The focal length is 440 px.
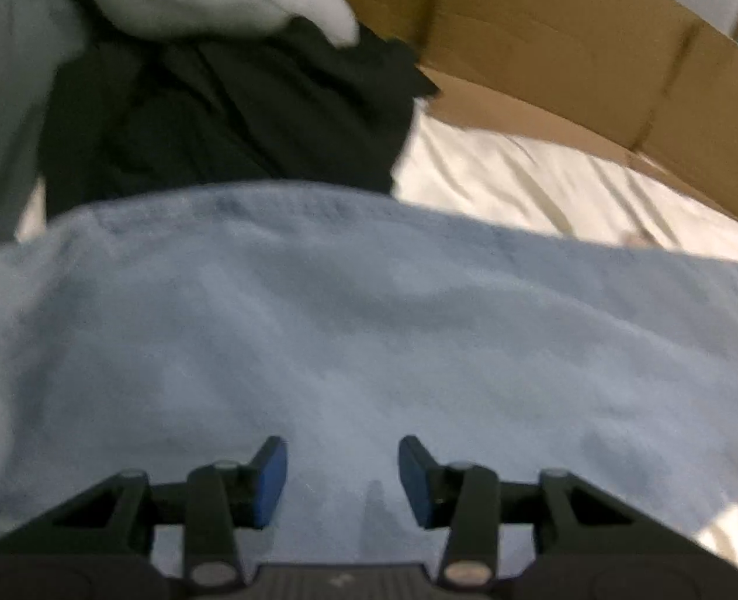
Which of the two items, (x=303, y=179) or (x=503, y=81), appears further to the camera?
(x=503, y=81)

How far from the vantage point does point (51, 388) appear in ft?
0.606

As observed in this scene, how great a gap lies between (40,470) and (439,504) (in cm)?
20.8

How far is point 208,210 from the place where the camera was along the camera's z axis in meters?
0.236

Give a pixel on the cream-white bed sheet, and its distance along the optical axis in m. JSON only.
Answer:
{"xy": [550, 189], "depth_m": 0.370}

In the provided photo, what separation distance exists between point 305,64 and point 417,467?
25.6cm

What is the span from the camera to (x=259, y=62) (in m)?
0.249

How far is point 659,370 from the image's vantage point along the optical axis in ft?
0.951

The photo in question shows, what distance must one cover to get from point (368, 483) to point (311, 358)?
0.070 m

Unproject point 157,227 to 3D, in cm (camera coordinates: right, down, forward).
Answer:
(-12.3, -4.4, 22.8)

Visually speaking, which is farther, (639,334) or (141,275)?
(639,334)

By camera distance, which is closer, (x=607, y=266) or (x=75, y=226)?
(x=75, y=226)

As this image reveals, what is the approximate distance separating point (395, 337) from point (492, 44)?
0.429 meters

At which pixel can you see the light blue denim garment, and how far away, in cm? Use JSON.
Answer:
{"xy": [346, 342], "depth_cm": 23.0}

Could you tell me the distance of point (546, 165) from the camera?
38.9 centimetres

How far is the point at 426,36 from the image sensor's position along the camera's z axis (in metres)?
0.469

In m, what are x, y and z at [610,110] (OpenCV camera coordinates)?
(0.334, -0.259, 0.481)

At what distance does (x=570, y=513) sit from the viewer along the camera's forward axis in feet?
0.228

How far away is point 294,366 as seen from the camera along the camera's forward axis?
0.214m
